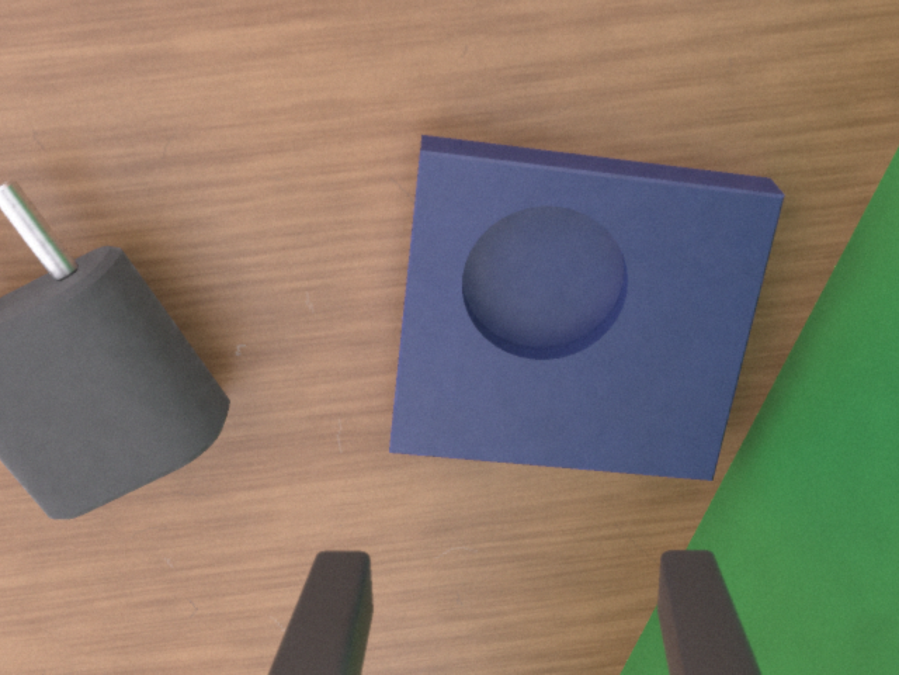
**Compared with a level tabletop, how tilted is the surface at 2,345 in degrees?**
1°

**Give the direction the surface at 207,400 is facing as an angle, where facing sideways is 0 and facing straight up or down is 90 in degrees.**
4°

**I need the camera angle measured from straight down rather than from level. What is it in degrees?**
26°

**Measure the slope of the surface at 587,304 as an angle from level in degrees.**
0°

